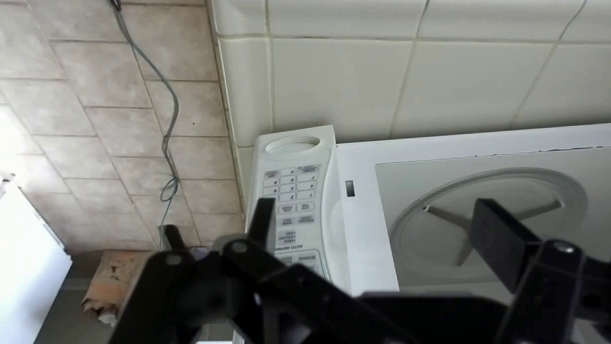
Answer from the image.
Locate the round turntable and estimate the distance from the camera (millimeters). <442, 192>, 485 mm
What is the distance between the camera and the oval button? Its depth is about 438 mm.
